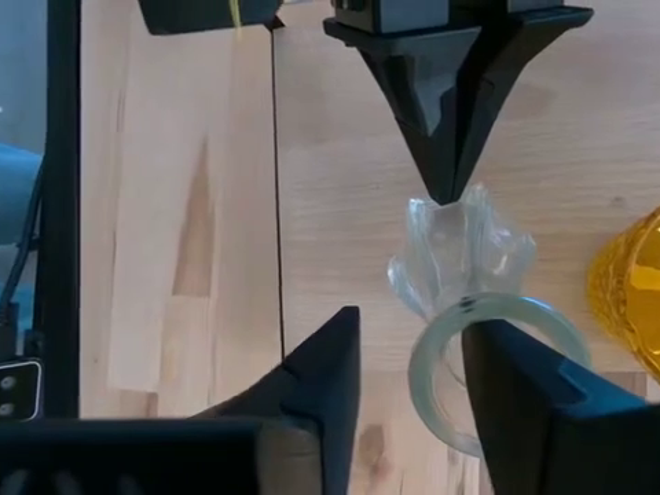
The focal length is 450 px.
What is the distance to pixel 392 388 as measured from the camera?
0.272 m

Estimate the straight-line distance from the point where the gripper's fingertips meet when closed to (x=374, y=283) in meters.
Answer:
0.133

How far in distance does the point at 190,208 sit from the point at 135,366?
12.1 centimetres

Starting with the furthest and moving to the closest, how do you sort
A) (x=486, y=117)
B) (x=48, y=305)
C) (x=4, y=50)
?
(x=4, y=50), (x=48, y=305), (x=486, y=117)

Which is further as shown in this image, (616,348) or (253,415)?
(616,348)

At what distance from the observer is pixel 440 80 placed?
0.455 feet

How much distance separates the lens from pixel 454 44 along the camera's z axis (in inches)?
4.99

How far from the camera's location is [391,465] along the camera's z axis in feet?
0.883

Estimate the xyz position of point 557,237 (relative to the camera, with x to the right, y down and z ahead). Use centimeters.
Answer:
(11.1, -0.5, 20.8)

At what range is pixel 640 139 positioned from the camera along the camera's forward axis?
0.199m

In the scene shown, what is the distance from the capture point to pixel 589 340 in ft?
0.656

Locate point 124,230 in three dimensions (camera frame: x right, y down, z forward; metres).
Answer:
(-0.151, -0.013, 0.344)

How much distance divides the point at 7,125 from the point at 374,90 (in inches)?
66.55

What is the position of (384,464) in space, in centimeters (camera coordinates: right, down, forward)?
(3.4, 13.3, 27.0)

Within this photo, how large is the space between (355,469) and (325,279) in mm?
120

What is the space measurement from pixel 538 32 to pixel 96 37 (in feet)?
1.170

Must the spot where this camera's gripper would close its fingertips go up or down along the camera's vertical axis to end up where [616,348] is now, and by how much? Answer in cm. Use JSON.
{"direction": "down", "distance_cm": 2.9}

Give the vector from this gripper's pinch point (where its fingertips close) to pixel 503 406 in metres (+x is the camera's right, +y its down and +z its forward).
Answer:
(0.010, 0.008, -0.034)

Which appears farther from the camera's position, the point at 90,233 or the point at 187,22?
the point at 90,233

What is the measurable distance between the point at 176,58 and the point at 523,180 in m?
0.267

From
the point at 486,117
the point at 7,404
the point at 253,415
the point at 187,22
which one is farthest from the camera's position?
the point at 7,404

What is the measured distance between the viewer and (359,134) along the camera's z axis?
0.803 ft

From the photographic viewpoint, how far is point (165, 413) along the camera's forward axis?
12.66 inches

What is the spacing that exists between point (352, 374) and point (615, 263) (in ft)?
0.436

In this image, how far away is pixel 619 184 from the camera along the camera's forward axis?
0.200m

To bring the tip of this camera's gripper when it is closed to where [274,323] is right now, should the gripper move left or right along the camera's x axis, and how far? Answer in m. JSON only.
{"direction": "left", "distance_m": 0.056}

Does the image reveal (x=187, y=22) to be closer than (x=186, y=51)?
Yes
